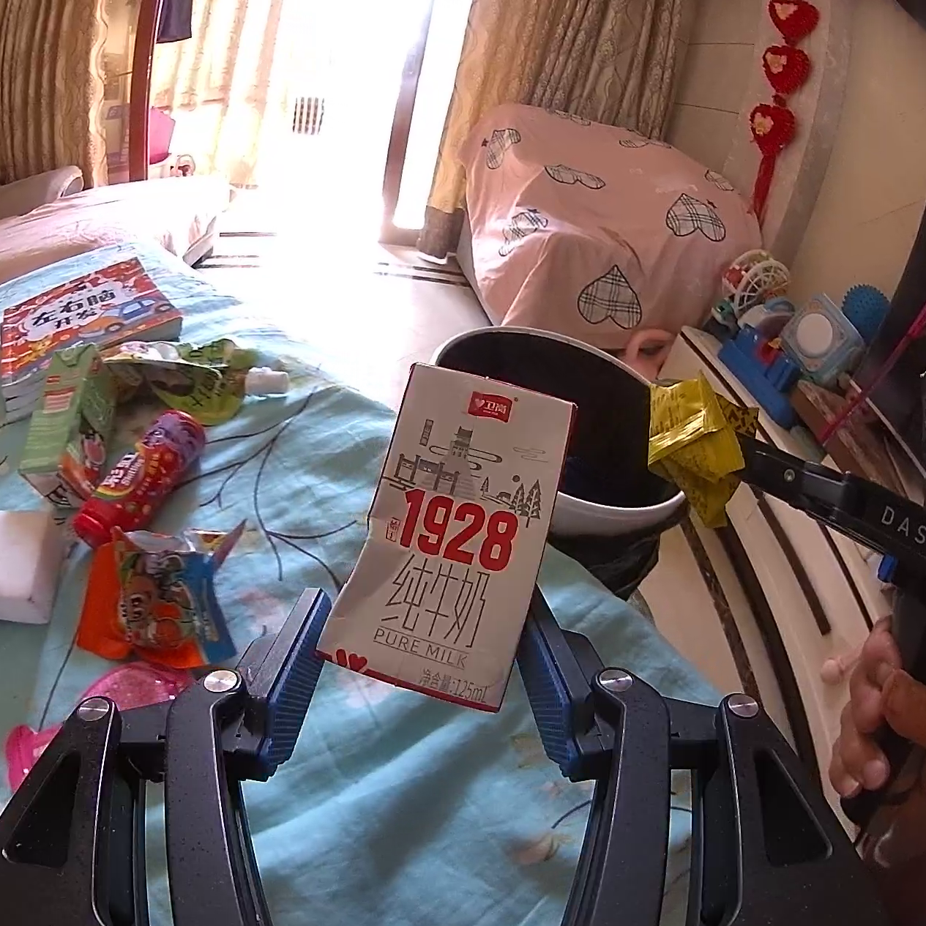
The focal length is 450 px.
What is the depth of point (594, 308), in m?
1.143
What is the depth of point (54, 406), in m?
0.186
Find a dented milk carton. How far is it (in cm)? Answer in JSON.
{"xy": [431, 609], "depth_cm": 10.2}
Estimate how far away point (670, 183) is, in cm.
104.2
